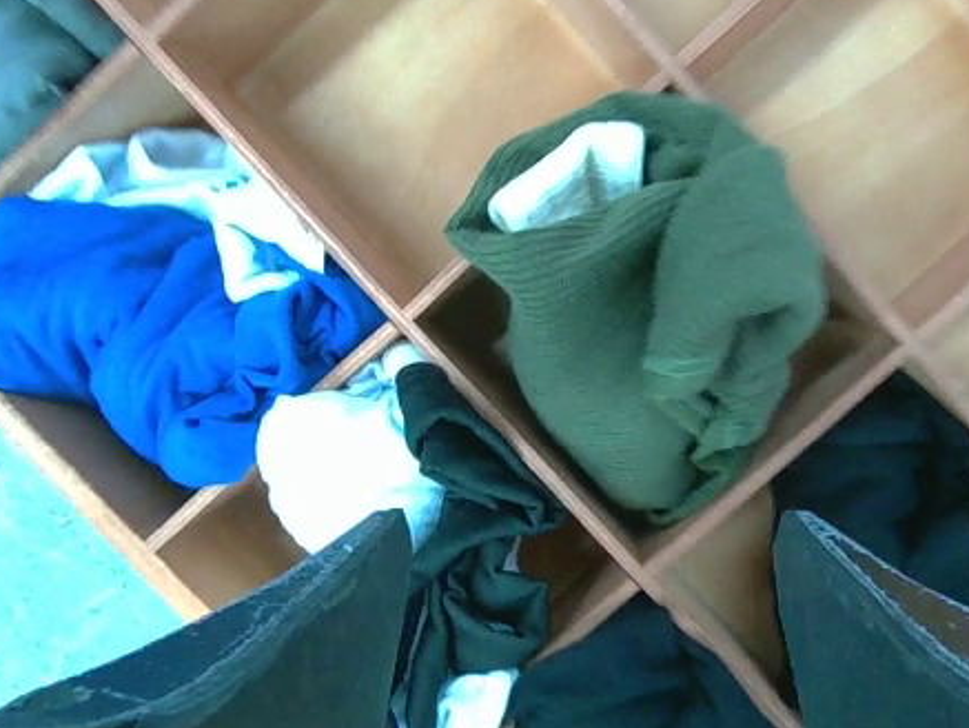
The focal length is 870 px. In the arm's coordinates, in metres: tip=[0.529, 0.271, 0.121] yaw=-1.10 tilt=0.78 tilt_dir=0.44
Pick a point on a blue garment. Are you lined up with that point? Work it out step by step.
Blue garment: pixel (98, 305)
Going straight down, the gripper lands at: (586, 477)
Gap right in the image ≈ -0.111 m
Gap up in the image ≈ 0.042 m
Image right, in the arm's axes = (cos(yaw), sin(yaw)) = (cos(-1.10), sin(-1.10)) = (0.454, -0.891)
Image up, in the arm's axes = (-sin(yaw), cos(yaw)) = (0.891, 0.454)
Move = gap right × image right + gap up × image up = -0.111 × (0.454, -0.891) + 0.042 × (0.891, 0.454) = (-0.013, 0.118) m
New position = tip + move = (0.529, 0.271) + (-0.013, 0.118) = (0.516, 0.389) m
Distance to move = √((-0.013)² + 0.118²) = 0.119 m
Lined up (within 0.02 m)? 0.119 ≥ 0.02, so no
